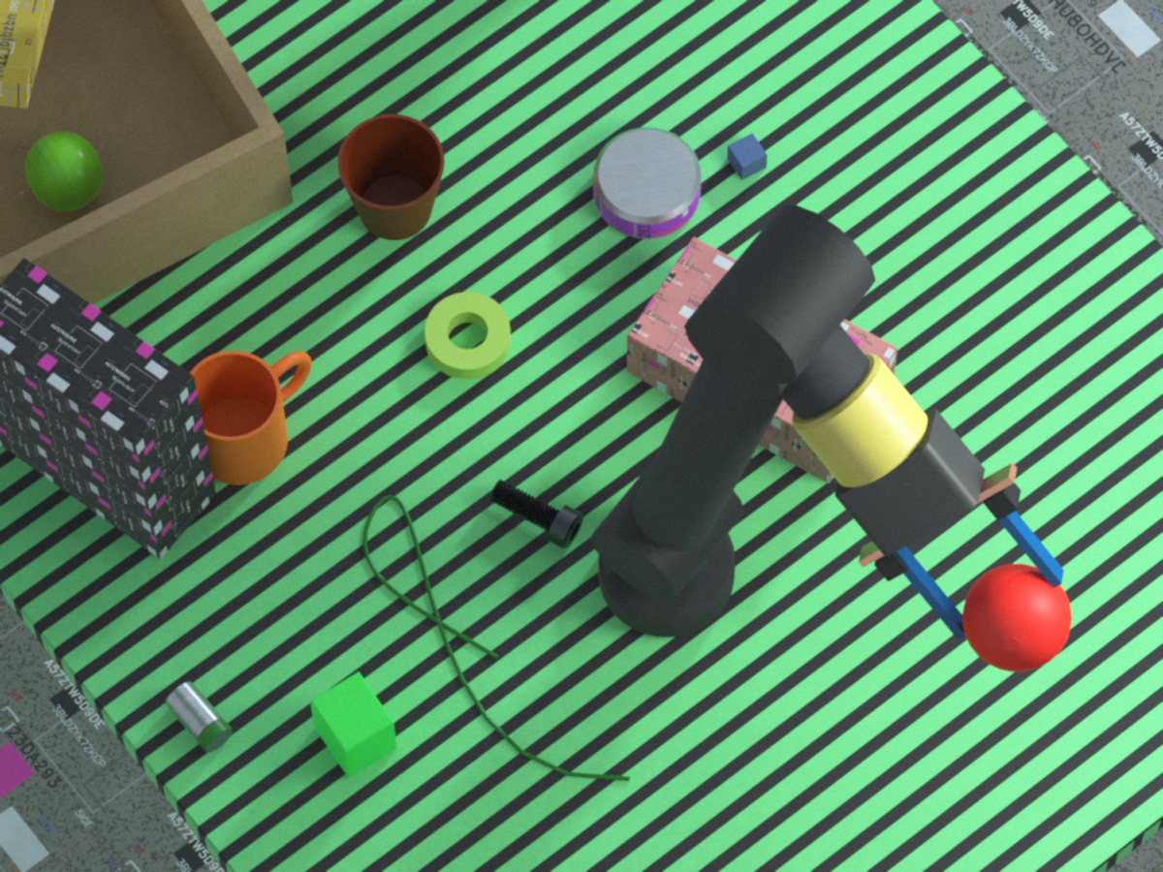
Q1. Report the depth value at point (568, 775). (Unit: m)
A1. 3.78 meters.

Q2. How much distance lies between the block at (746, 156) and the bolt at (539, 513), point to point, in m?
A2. 0.35 meters.

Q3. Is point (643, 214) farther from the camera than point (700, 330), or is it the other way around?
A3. Point (643, 214).

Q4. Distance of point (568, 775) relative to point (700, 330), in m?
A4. 0.57 meters.

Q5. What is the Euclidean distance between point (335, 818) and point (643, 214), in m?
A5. 0.54 meters.

